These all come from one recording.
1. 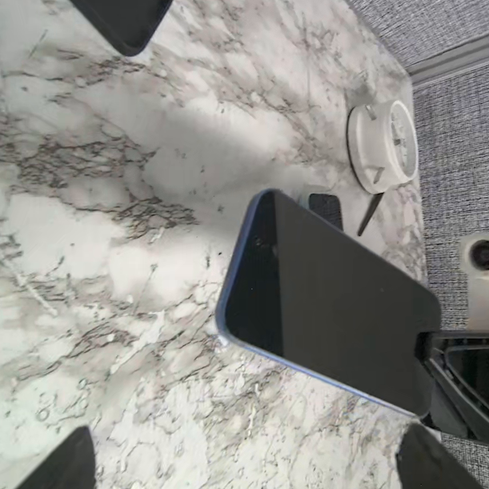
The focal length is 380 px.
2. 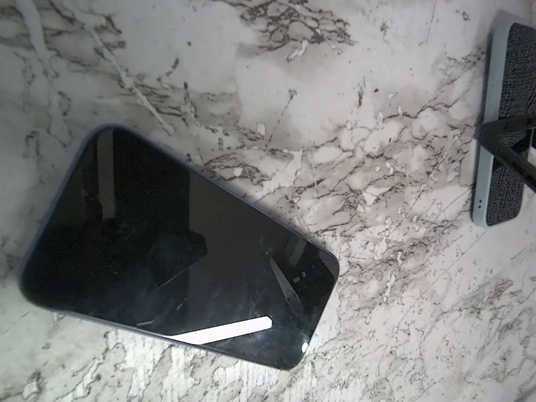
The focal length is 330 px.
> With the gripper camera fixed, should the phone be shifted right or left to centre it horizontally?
Right
